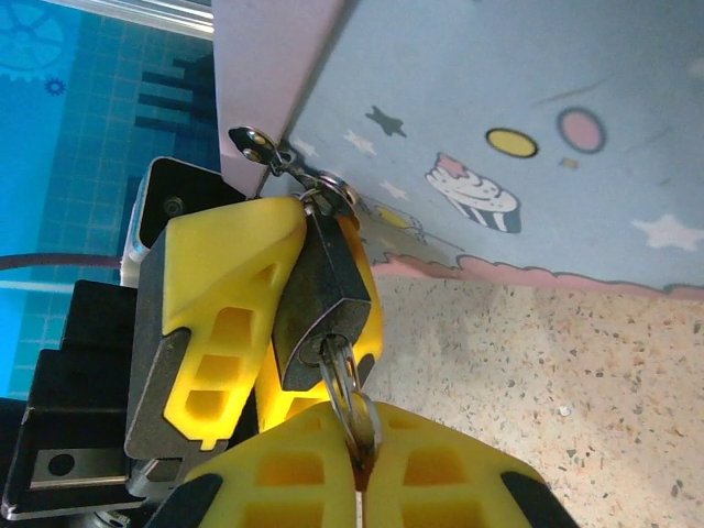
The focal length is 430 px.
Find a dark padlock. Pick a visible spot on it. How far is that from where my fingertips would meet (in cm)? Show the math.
Where the fingertips would meet: at (360, 428), depth: about 9.3 cm
Dark padlock: at (326, 303), depth: about 8.8 cm
Ahead = object depth - fingertip depth = 8.8 - 9.3 = -0.5 cm
Right of the fingertips: about -0.7 cm
Down from the fingertips: about -2.8 cm
Total distance = sqrt(ahead^2 + right^2 + down^2) = sqrt((-0.5)^2 + (-0.7)^2 + (-2.8)^2) = 2.9 cm
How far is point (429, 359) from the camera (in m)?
0.252
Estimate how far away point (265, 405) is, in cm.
11.8
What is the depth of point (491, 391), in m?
0.191
